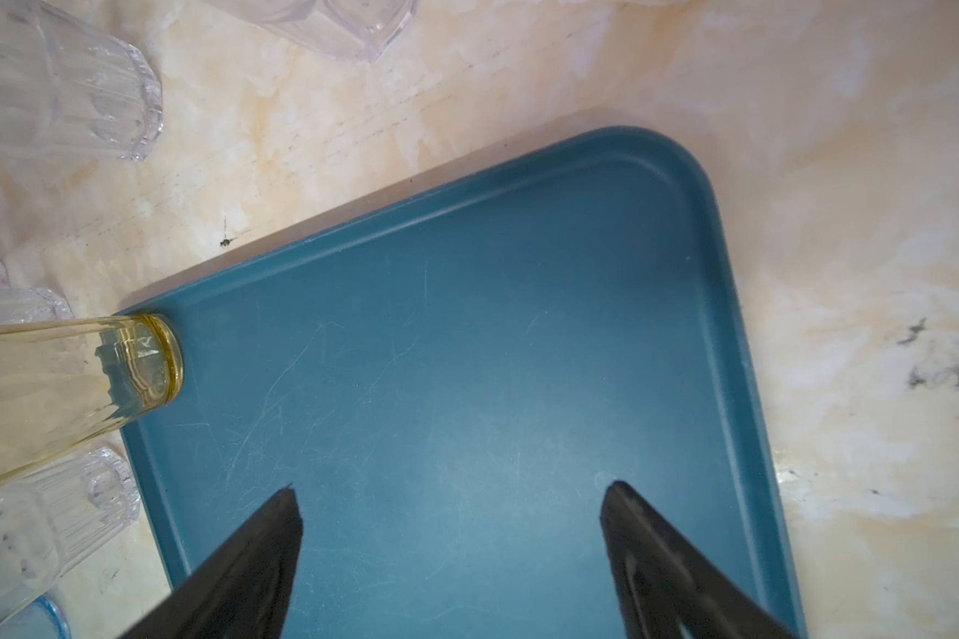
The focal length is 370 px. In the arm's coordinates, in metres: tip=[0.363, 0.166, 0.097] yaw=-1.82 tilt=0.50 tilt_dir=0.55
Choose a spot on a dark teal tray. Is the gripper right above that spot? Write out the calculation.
Dark teal tray: pixel (482, 353)
Spot straight below the gripper: (520, 394)
Offset right in the image ~ -0.019 m
Offset up in the image ~ 0.017 m
Image right, in the arm's axes = (cos(yaw), sin(yaw)) = (cos(-1.82), sin(-1.82)) = (-0.247, -0.969)
Image up, in the arm's axes = (-sin(yaw), cos(yaw)) = (0.969, -0.247)
Move = offset right * image right + offset up * image up = -0.019 * (-0.247, -0.969) + 0.017 * (0.969, -0.247) = (0.021, 0.014) m
Target = tip + move = (0.363, 0.166) + (0.021, 0.014) = (0.384, 0.180) m
Length of the move = sqrt(0.021**2 + 0.014**2) = 0.025 m
Lined up (within 0.02 m)? 0.025 >= 0.02, so no
